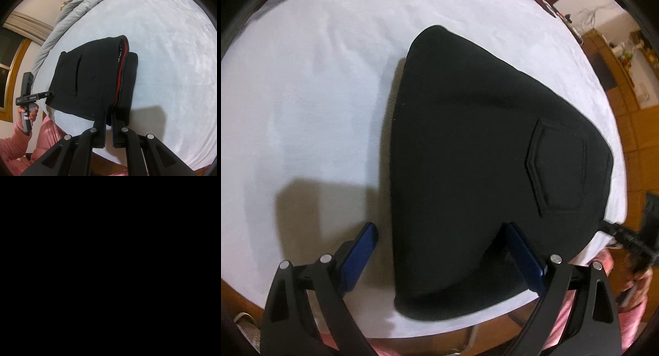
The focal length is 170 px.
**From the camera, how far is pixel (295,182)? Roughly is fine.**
9 cm.

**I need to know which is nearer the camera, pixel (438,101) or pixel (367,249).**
Pixel (367,249).

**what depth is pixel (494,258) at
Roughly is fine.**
11 cm.

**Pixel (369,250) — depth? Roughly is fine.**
9 cm.

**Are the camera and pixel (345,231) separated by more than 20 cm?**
No.

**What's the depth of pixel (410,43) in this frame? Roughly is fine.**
13 cm.

